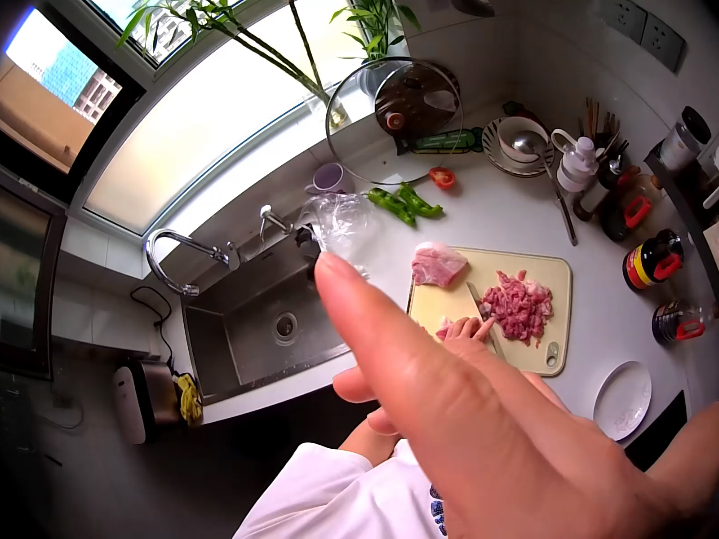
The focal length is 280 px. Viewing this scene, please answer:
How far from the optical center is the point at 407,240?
2.269 feet

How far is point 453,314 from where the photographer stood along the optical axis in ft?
1.932

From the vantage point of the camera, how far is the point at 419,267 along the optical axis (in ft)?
2.086

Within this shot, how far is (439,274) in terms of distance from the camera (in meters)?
0.607

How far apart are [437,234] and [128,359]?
113.4 centimetres

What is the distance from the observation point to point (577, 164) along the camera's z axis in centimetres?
40.9

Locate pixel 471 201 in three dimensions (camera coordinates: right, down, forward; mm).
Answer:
(287, -175, 660)

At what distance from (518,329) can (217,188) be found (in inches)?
36.02

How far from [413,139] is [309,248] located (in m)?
0.457

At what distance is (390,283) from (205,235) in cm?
62.7

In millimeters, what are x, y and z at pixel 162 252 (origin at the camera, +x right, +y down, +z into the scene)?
(-802, -66, 912)

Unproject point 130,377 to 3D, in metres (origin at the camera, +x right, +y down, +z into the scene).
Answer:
(-0.762, 0.357, 0.624)

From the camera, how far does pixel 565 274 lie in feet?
1.732

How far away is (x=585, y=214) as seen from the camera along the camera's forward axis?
20.93 inches

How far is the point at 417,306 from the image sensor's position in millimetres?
622

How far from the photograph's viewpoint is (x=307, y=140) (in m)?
0.702
